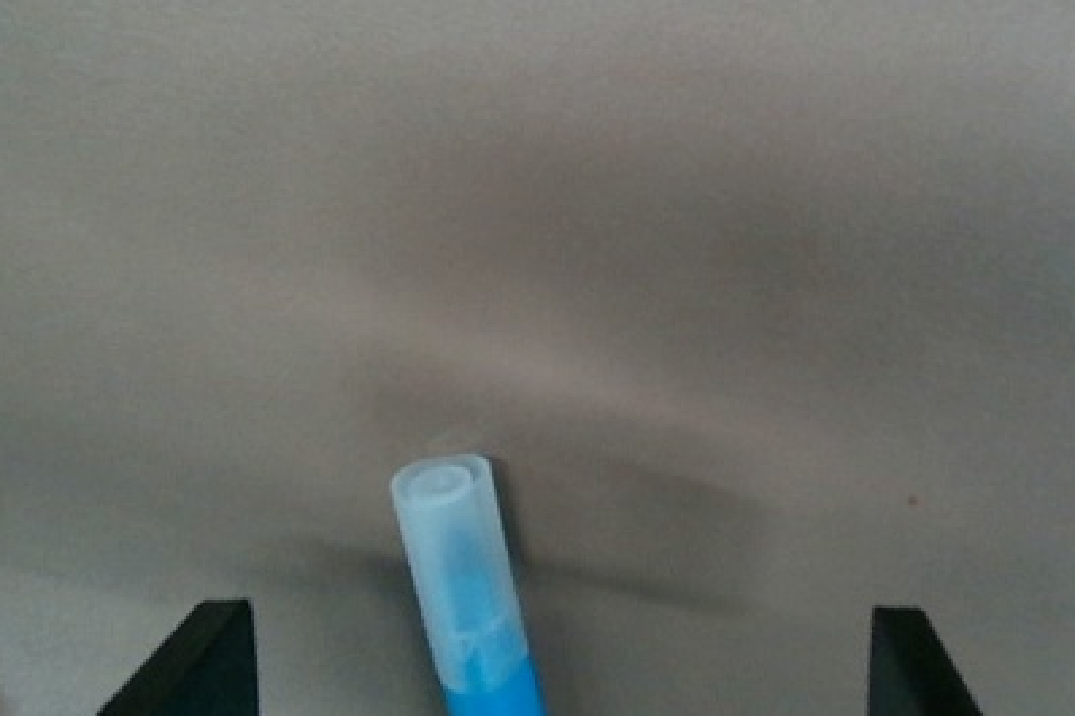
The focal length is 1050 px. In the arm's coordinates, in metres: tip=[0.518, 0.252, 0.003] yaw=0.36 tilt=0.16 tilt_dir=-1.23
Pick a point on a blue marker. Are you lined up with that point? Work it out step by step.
Blue marker: at (490, 709)
Spot straight below the gripper: (578, 593)
Error right in the picture: about -0.014 m
Error up in the picture: about -0.015 m
Picture right, in the arm's axes = (cos(yaw), sin(yaw)) = (cos(0.36), sin(0.36)) = (0.936, 0.352)
Picture up, in the arm's axes = (-sin(yaw), cos(yaw)) = (-0.352, 0.936)
Move = error right * picture right + error up * picture up = -0.014 * (0.936, 0.352) + (-0.015) * (-0.352, 0.936) = (-0.008, -0.019) m
Target = tip + move = (0.518, 0.252) + (-0.008, -0.019) = (0.510, 0.233) m
Length of the move = sqrt((-0.008)^2 + (-0.019)^2) = 0.021 m
Lined up (within 0.02 m)? 0.021 >= 0.02, so no
